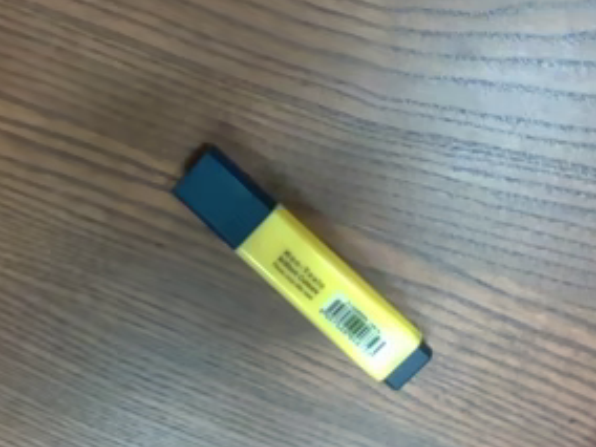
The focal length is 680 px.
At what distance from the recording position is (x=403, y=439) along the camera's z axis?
0.284 m

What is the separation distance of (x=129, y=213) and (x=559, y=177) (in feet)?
0.545

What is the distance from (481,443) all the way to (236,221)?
135 mm

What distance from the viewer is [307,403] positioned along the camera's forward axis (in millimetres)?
282

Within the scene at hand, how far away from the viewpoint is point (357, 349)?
261 millimetres

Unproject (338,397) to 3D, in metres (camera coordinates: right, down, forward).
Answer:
(0.016, 0.070, 0.281)

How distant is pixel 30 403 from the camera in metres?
0.287

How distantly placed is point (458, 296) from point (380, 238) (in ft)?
0.125

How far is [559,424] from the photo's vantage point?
0.919 feet

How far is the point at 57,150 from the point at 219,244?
75mm

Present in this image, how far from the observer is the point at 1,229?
27.2 centimetres

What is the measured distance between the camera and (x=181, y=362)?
0.281m

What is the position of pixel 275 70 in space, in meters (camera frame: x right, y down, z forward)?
(-0.009, -0.058, 0.257)

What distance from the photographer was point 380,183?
0.866 ft

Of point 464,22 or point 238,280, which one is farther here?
point 238,280

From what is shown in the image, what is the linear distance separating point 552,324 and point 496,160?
68 millimetres

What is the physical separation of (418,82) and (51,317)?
175 mm

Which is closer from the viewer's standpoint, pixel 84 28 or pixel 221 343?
pixel 84 28

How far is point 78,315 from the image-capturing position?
27.8 cm

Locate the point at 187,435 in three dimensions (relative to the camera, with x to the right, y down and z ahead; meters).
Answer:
(-0.047, 0.088, 0.287)

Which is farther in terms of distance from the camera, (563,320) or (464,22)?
(563,320)
